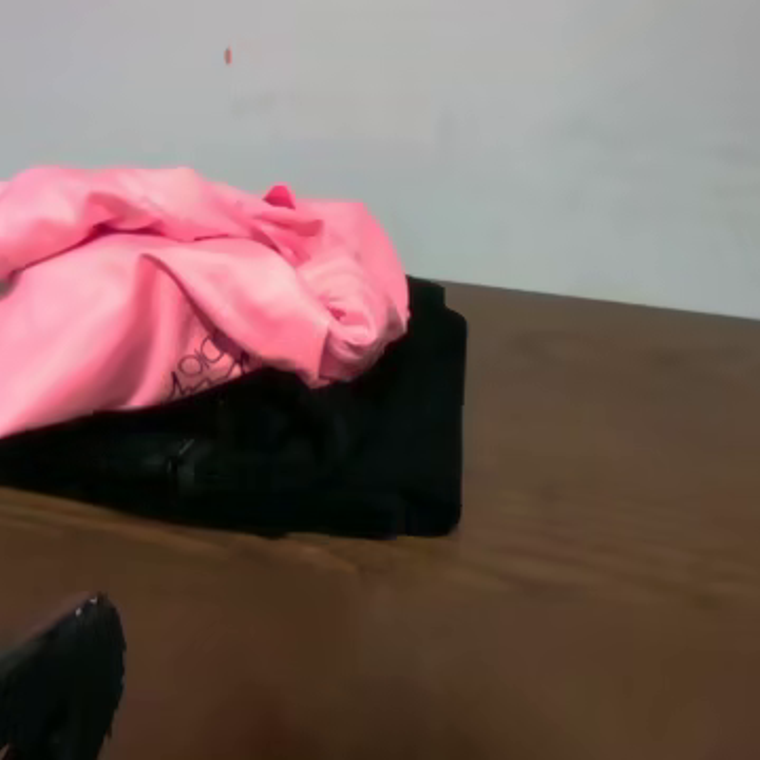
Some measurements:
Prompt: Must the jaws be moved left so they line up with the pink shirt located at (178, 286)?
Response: yes

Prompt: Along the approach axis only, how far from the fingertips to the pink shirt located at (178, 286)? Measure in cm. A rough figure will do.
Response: 20 cm

